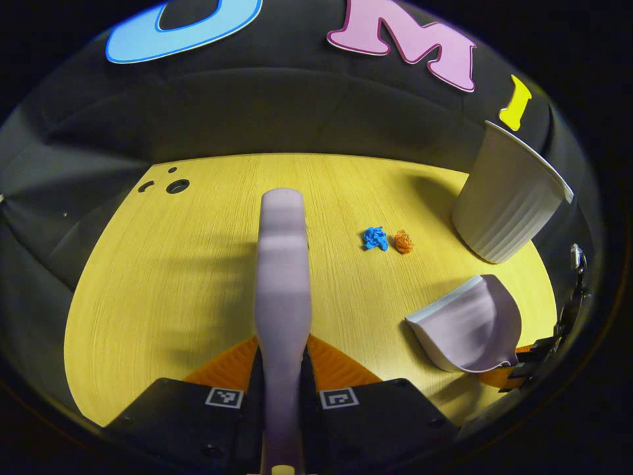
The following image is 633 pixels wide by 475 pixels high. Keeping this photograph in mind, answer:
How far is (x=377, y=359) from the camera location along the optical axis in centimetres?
20.4

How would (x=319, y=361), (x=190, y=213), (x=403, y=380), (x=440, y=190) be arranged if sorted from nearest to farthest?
(x=403, y=380) < (x=319, y=361) < (x=190, y=213) < (x=440, y=190)

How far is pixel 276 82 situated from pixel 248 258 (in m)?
0.36

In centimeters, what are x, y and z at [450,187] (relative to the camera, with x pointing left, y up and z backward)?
(-38.1, 15.5, -49.0)

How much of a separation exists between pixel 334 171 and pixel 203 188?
28.5 cm

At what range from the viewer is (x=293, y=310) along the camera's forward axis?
111 millimetres

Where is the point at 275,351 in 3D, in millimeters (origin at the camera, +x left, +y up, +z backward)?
(20, -70, -97)

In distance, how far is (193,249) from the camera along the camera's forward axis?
0.889ft

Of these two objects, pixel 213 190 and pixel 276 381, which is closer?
pixel 276 381

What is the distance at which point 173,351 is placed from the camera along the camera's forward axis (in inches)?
6.63

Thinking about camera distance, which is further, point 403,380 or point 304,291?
point 304,291

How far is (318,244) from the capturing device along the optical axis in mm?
308

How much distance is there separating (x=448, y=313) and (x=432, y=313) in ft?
0.11

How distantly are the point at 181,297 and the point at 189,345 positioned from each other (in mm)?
73

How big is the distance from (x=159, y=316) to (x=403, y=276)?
0.34 meters

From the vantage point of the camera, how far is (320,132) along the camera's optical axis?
41.7 cm

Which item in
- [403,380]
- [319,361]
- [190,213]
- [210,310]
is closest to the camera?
[403,380]

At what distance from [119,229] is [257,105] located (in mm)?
389

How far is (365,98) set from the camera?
1.124 feet

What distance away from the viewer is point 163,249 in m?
0.26

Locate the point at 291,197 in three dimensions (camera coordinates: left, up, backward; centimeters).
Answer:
(1.8, 3.5, -15.8)

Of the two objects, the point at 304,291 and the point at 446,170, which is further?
the point at 446,170

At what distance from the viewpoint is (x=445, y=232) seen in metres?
0.37
